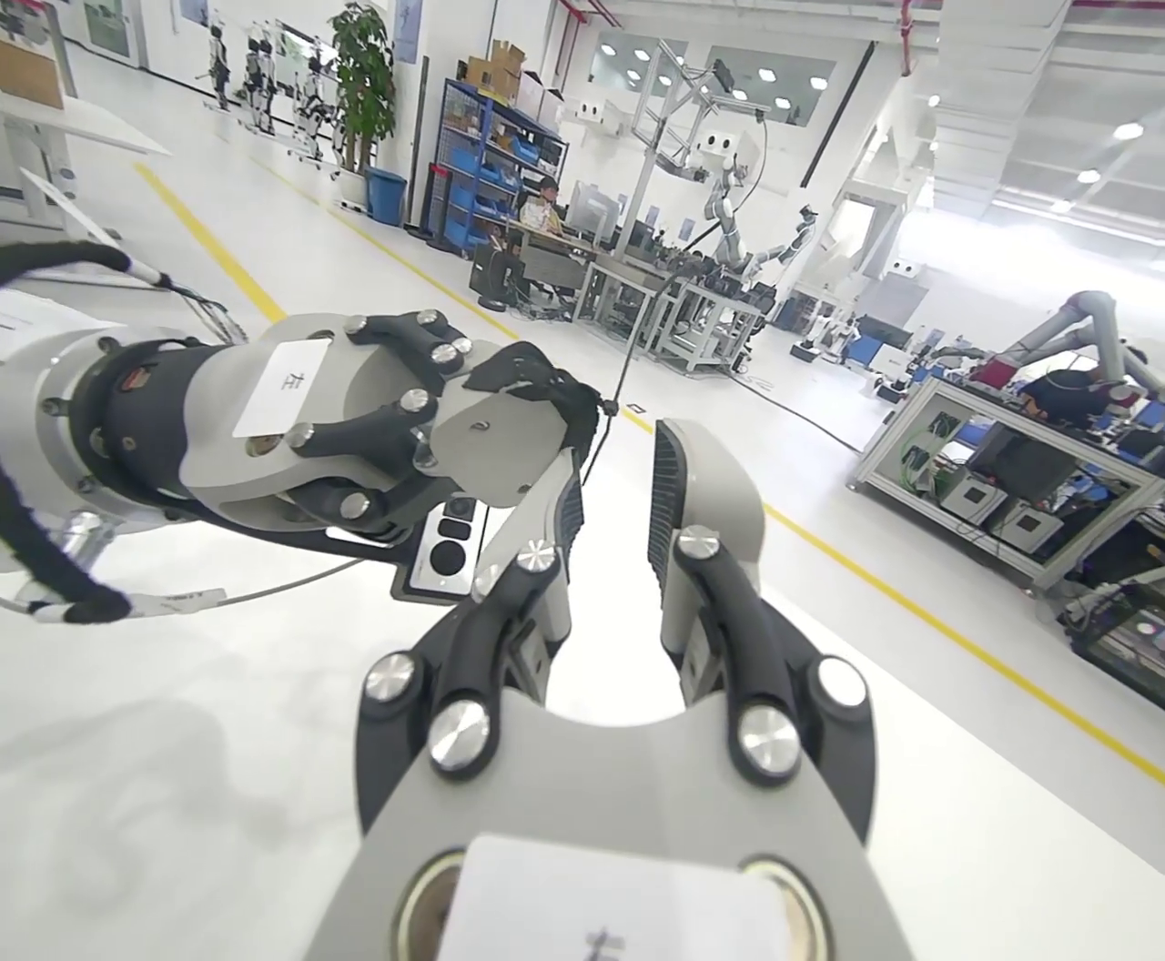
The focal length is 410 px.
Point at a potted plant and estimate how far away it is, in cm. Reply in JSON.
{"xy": [366, 91], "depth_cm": 401.4}
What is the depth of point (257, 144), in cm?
478.5
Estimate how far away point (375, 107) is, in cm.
408.6
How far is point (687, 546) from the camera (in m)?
0.085
